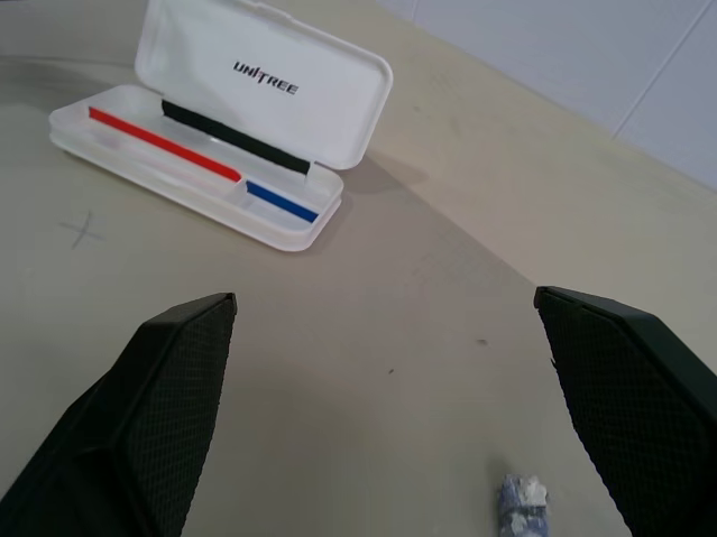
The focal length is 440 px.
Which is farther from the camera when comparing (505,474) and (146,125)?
(146,125)

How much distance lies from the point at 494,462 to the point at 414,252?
0.144 meters

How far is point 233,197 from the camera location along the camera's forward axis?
27.2 cm

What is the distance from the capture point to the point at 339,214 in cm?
30.7

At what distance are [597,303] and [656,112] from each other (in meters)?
0.641

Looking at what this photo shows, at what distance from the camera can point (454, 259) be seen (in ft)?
1.016

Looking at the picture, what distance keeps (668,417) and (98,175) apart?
30.2 centimetres

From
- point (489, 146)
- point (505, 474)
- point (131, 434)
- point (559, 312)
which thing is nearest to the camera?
point (131, 434)

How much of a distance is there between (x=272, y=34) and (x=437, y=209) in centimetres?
17.1

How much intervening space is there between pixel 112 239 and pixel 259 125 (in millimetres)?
118

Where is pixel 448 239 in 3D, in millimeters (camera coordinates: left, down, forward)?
(-65, -22, 324)

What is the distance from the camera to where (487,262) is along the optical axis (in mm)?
316

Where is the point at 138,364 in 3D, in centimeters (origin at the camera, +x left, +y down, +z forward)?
(3.3, 1.4, 6.6)

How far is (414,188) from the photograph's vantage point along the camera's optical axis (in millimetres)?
363

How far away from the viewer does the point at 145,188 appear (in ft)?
0.895

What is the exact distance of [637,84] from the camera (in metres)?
0.579

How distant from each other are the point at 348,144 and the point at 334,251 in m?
0.073

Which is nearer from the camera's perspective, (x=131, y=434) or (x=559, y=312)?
(x=131, y=434)

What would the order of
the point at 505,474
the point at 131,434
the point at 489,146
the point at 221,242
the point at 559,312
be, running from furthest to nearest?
the point at 489,146, the point at 221,242, the point at 505,474, the point at 559,312, the point at 131,434

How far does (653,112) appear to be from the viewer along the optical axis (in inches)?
22.91

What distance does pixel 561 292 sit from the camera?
95mm

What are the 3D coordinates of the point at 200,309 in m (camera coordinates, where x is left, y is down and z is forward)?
(0.030, 0.008, 0.085)

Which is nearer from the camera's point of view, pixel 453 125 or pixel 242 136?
pixel 242 136
